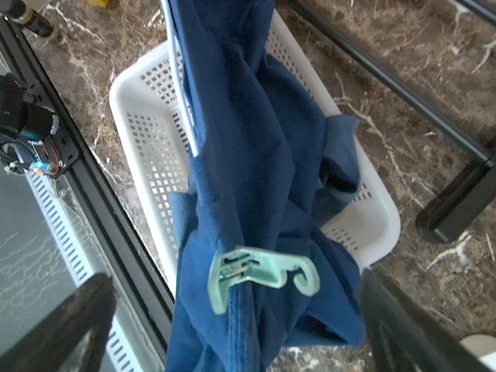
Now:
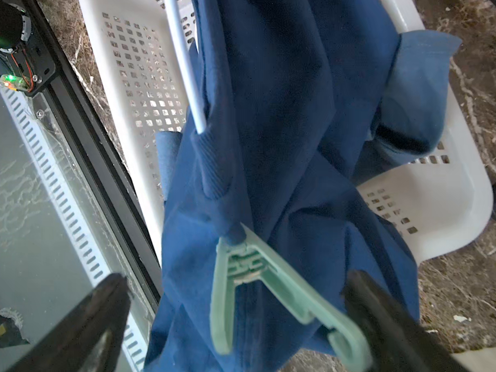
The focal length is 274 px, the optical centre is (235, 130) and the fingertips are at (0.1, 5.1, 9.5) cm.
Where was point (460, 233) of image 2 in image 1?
[384, 245]
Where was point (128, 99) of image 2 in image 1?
[145, 172]
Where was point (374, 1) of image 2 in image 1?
[309, 98]
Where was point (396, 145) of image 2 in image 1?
[340, 189]
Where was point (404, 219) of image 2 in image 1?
[352, 242]
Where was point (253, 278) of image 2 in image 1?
[243, 279]
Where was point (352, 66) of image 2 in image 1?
[301, 139]
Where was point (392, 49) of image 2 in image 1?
[324, 127]
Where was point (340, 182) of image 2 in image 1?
[302, 215]
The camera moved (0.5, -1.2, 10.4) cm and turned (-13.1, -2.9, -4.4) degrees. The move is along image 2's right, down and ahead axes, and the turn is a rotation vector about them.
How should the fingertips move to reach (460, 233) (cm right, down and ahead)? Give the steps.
Match in image 1: (384, 245)
Lens distortion: small
Corrected for the turn = (384, 245) rotated by (13.1, 2.9, 4.4) degrees = (385, 190)
Disparity in x = 385 − 460 = -75 px
Pixels from centre = 385 − 235 = 150 px
Depth = (focal length × move right − pixels from centre × move ahead) / disparity = (274 × 0.5 − 150 × 10.4) / (-75) = (137 − 1560) / (-75) = -1423 / (-75) = 19.0 cm
Right of the camera ≈ 15.6 cm
Down from the camera ≈ 6.7 cm
From the fingertips = (right, down, depth) − fingertips = (15.6, 6.7, 19.0) − (0.1, 5.1, 9.5) = (15.5, 1.6, 9.5) cm
Would closing now pinch that exact spot? no
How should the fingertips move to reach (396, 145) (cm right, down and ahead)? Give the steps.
Match in image 1: (340, 189)
Lens distortion: small
Corrected for the turn = (340, 189) rotated by (13.1, 2.9, 4.4) degrees = (351, 134)
Disparity in x = 351 − 396 = -45 px
Pixels from centre = 351 − 235 = 116 px
Depth = (focal length × move right − pixels from centre × move ahead) / disparity = (274 × 0.5 − 116 × 10.4) / (-45) = (137 − 1206.4) / (-45) = -1069.4 / (-45) = 23.8 cm
Right of the camera = (x − centre x) × depth / focal length = (396 − 235) × 23.8 / 274 = 14.0 cm
Down from the camera = (y − centre y) × depth / focal length = (145 − 130) × 23.8 / 274 = 1.3 cm
From the fingertips = (right, down, depth) − fingertips = (14.0, 1.3, 23.8) − (0.1, 5.1, 9.5) = (13.9, -3.8, 14.3) cm
Would closing now pinch that exact spot? no
